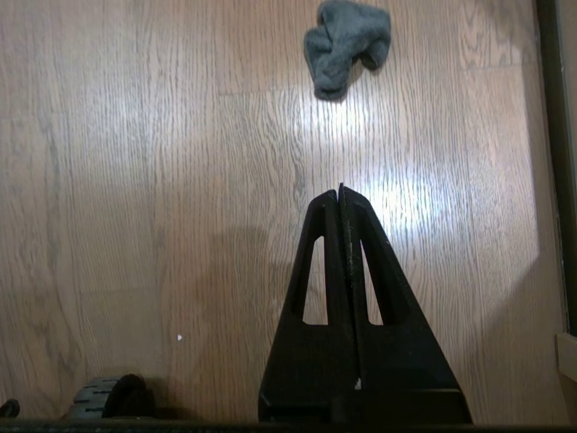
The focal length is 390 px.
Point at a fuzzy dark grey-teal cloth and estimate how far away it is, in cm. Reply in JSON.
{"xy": [350, 36], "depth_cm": 53.8}
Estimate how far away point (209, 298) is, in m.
0.611
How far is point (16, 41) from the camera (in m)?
0.637
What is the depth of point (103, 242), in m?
0.622
